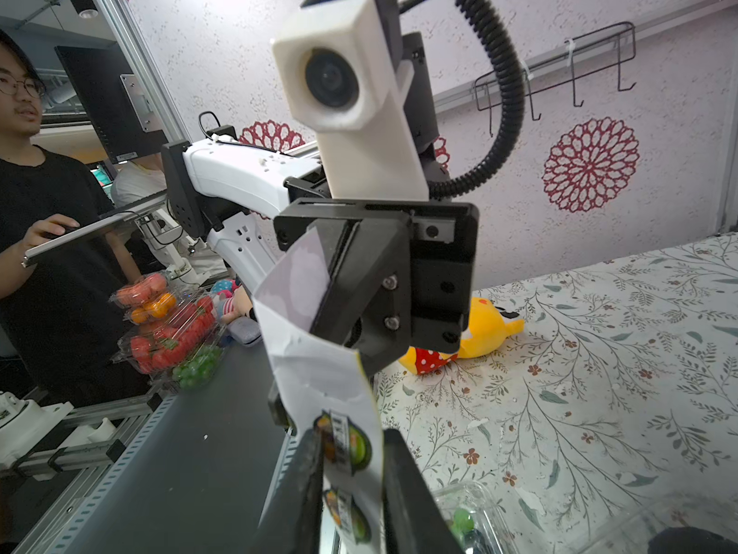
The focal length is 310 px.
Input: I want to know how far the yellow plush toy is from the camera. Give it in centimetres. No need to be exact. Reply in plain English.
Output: It's roughly 48 cm from the lens.
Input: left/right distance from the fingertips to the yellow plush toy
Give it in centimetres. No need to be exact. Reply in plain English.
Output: That's 21 cm right.
